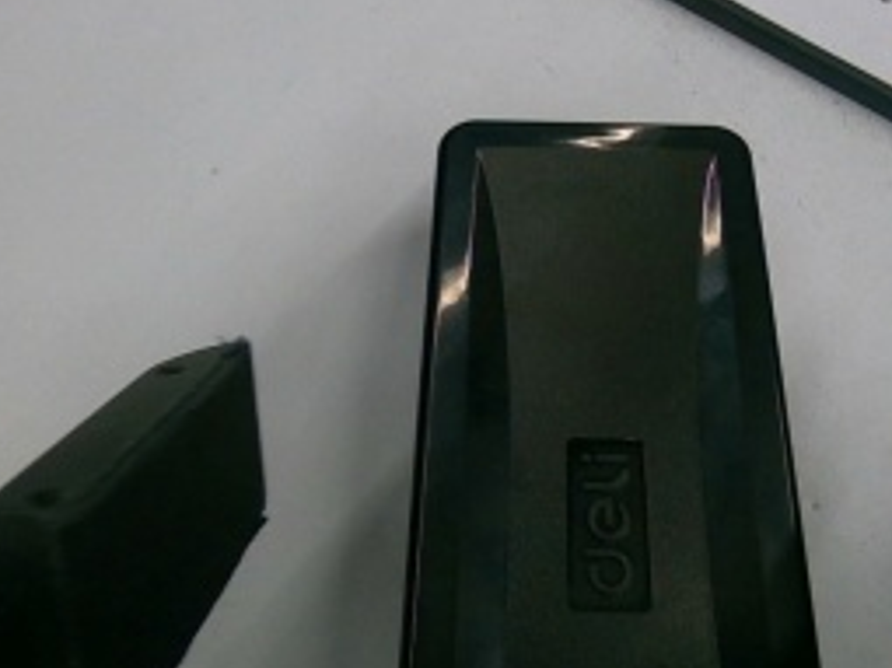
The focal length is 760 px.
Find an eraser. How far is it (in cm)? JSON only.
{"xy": [589, 260], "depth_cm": 11.2}
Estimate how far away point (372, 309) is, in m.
0.141
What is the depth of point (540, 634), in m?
0.090
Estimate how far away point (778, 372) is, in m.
0.104
